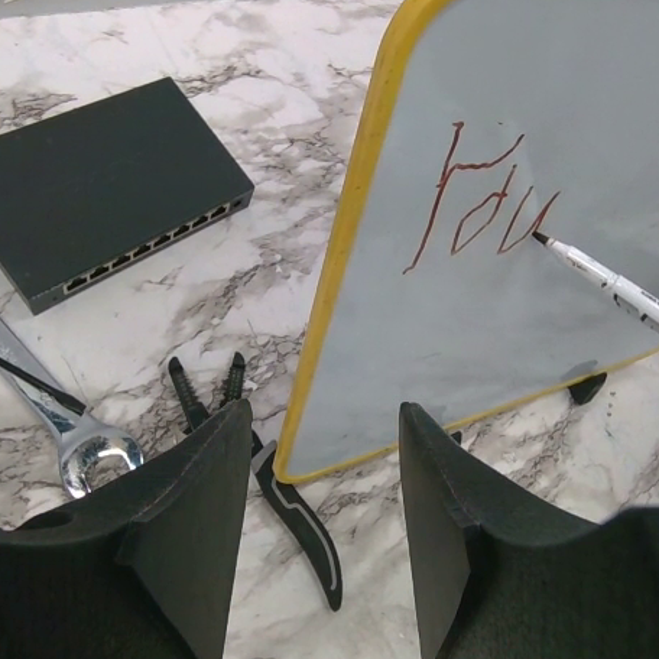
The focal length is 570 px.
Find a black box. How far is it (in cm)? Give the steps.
Location: (77, 192)
Opposite edges: (61, 116), (135, 261)
Size in pixels = √((135 − 61)² + (261 − 116)²) = 163 px
Real size ≈ 10.4 cm
Distance from the camera = focal length × real size / size in pixels = 570 × 10.4 / 163 = 36.4 cm
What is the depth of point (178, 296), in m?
0.362
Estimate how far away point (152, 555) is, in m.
0.076
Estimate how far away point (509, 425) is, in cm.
41.8
